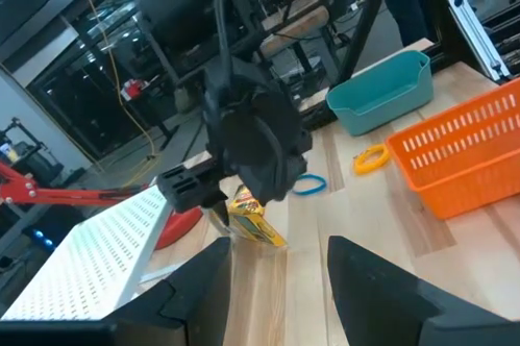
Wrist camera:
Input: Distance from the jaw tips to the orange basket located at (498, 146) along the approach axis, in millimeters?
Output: 266mm.
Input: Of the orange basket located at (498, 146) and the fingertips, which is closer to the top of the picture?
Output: The orange basket located at (498, 146).
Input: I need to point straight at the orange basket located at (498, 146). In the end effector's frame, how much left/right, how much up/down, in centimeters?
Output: Right: 25.9cm, down: 2.4cm.
